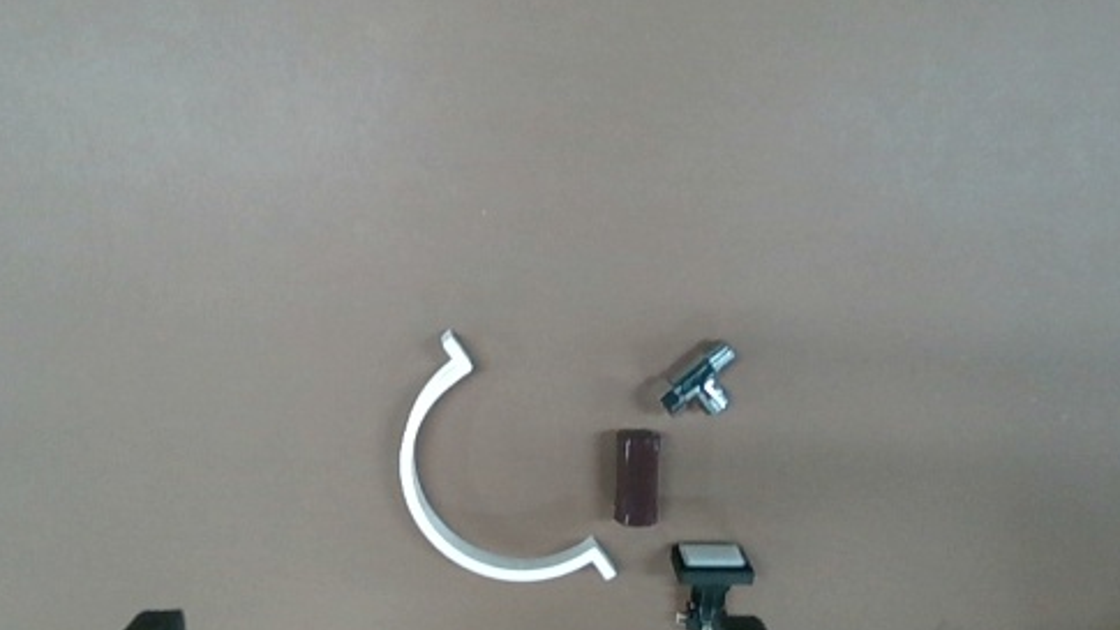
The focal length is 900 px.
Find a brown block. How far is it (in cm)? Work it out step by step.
Location: (636, 476)
Endpoints: (635, 527), (638, 430)
Apparent size = sqrt((638 - 635)**2 + (527 - 430)**2) = 97 px
Real size ~ 6.5 cm
Depth = focal length * real size / apparent size = 900 * 6.5 / 97 = 60.3 cm
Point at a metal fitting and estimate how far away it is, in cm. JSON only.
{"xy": [698, 379], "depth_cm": 59.3}
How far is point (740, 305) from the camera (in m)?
0.60
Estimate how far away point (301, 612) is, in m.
0.63
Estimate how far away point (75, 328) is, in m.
0.60
